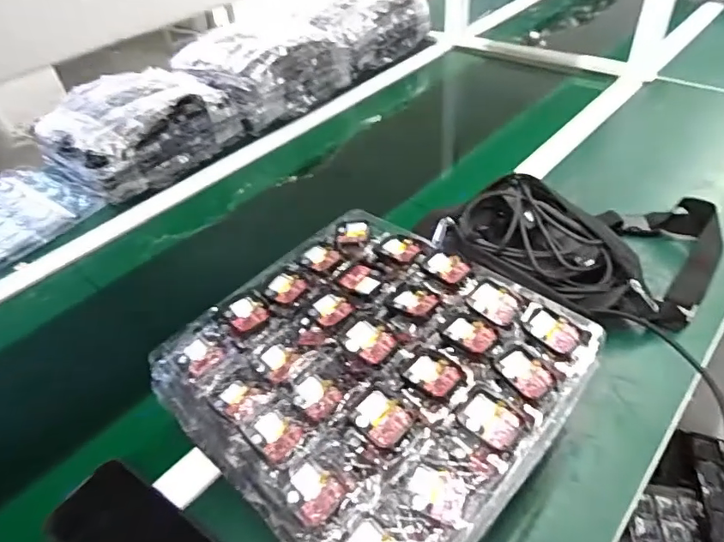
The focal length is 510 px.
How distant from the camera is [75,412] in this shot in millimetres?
1009

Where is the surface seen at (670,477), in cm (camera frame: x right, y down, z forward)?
(66.5, 44.5, 109.3)

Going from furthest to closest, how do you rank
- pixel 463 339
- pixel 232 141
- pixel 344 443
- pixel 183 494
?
pixel 232 141, pixel 183 494, pixel 463 339, pixel 344 443

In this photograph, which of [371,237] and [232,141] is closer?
[371,237]

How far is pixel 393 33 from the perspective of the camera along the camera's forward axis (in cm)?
113.9

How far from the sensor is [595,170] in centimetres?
103.4

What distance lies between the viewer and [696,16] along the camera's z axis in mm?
1270

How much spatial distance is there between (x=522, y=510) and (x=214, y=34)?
1.041 meters

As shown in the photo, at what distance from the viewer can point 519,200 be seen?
568 mm

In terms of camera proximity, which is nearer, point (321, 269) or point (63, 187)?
point (321, 269)

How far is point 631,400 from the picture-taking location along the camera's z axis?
503 millimetres

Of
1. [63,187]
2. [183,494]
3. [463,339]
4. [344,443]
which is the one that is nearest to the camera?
[344,443]

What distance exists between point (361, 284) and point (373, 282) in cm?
1.1

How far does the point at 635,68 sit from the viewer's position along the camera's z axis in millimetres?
1006

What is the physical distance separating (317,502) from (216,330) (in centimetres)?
18.1

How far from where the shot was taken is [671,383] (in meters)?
0.507

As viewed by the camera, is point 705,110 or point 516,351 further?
point 705,110

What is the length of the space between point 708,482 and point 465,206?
37.17 inches

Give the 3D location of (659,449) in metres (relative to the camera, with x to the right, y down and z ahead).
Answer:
(0.271, 0.163, 0.462)

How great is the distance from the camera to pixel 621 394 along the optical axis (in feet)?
1.667

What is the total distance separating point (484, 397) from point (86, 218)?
709 millimetres

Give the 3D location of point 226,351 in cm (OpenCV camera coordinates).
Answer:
(-11.7, 6.9, 43.4)

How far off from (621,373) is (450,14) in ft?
3.317
